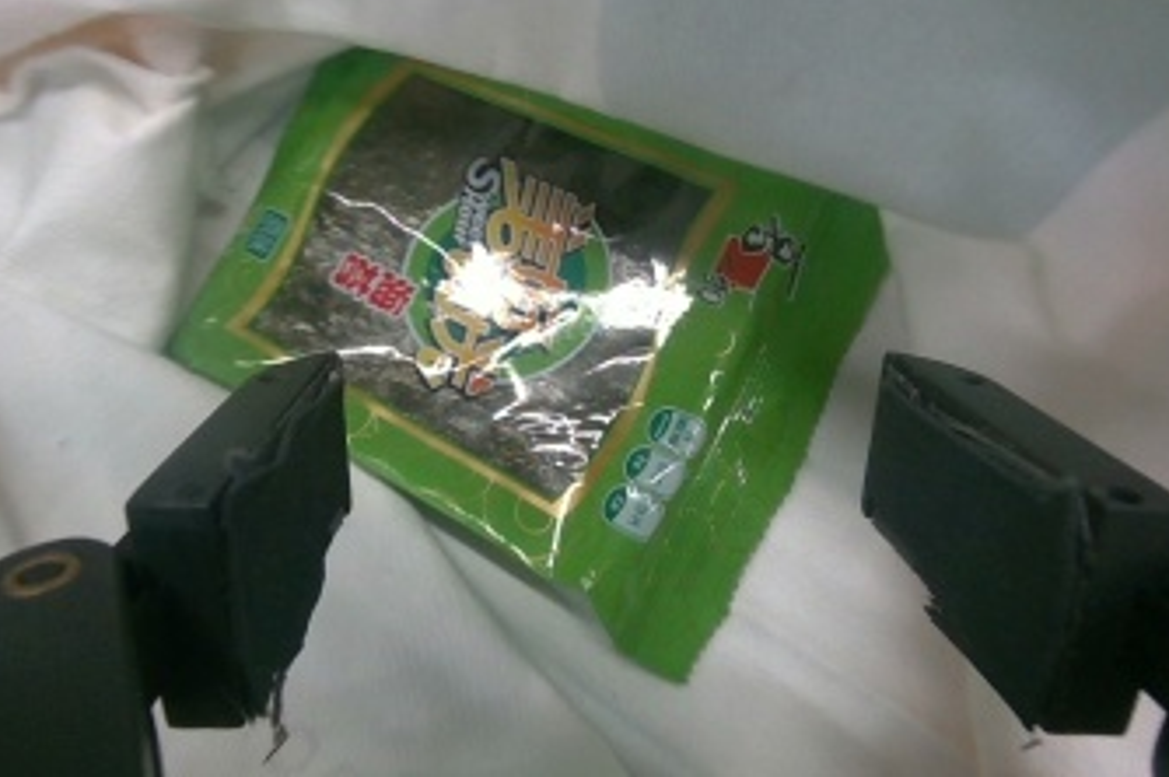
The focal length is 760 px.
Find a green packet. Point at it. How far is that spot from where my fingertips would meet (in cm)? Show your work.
Where the fingertips would meet: pixel (601, 400), depth ≈ 11.2 cm
Green packet: pixel (582, 292), depth ≈ 17.6 cm
Ahead = object depth - fingertip depth = 17.6 - 11.2 = 6.4 cm
Right of the fingertips ≈ 0.1 cm
Down from the fingertips ≈ -2.1 cm
Distance = √(ahead² + right² + down²) = √(6.4² + 0.1² + (-2.1)²) = 6.7 cm
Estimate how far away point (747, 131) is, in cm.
15.7
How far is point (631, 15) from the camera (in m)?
0.15
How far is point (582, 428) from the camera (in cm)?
16.5
